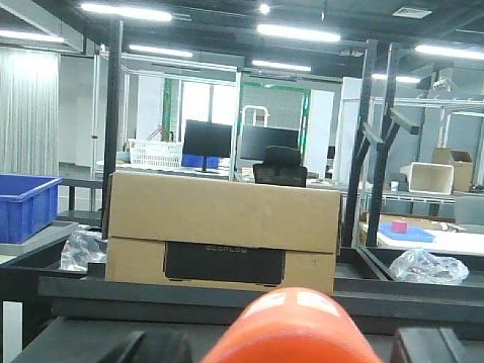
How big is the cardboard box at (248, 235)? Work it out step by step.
True size ~ 43.7 cm
Opposite edges: (110, 226), (336, 241)
Size in pixels = sqrt((336 - 110)**2 + (241 - 226)**2) = 226 px
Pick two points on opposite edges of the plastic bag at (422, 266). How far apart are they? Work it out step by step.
True size ~ 24.5 cm
Opposite edges: (392, 264), (468, 269)
Size in pixels = sqrt((468 - 392)**2 + (269 - 264)**2) = 76 px
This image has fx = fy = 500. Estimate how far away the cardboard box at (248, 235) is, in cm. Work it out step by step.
Distance = focal length * true size / size in pixels = 500 * 43.7 / 226 = 96.7 cm
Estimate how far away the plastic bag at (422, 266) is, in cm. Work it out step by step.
Distance = focal length * true size / size in pixels = 500 * 24.5 / 76 = 161.2 cm
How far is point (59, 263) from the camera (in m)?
1.389
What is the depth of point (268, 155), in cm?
304.3
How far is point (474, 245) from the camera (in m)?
2.222
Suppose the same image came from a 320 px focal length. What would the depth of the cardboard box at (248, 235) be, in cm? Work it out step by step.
Distance = focal length * true size / size in pixels = 320 * 43.7 / 226 = 61.9 cm
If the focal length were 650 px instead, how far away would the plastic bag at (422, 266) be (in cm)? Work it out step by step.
Distance = focal length * true size / size in pixels = 650 * 24.5 / 76 = 209.5 cm
